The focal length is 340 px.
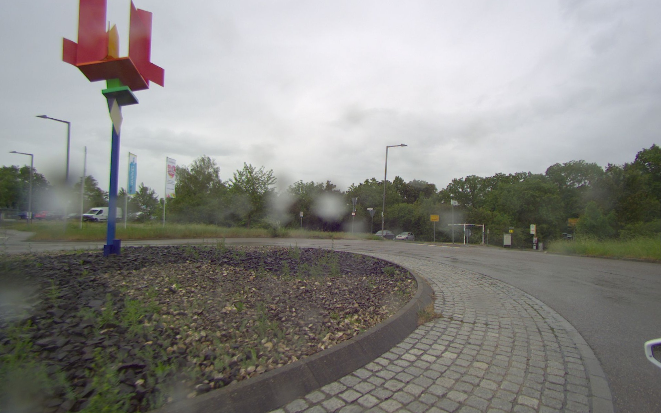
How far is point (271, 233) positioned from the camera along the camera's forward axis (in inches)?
1027

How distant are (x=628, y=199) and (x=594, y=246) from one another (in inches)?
608

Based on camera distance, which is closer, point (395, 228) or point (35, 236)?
point (35, 236)

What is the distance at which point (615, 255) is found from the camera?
13392 mm

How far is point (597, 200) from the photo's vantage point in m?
27.0

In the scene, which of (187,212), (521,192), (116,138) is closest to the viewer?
(116,138)

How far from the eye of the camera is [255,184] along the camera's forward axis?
35656 mm

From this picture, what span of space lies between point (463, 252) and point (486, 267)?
14.2 feet

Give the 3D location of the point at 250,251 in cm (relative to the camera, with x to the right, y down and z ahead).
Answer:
(-245, 122, 1011)

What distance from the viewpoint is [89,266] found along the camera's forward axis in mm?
6836

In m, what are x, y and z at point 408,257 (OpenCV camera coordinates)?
(2.64, 1.63, 11.85)

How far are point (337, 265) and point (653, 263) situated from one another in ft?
34.0

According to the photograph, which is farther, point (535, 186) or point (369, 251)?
point (535, 186)

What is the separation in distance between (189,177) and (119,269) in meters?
53.3

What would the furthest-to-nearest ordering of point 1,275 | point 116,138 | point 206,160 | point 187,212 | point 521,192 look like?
point 521,192, point 206,160, point 187,212, point 116,138, point 1,275

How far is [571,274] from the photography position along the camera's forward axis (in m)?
8.79

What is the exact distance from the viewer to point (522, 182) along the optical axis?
2746 inches

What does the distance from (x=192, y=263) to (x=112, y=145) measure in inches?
153

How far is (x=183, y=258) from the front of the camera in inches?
315

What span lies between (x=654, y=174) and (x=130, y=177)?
61.2 meters

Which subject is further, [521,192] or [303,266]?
[521,192]

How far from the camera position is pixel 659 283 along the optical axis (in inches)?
296

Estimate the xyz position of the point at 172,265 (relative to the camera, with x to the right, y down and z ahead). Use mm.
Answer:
(-3368, 1137, 7097)
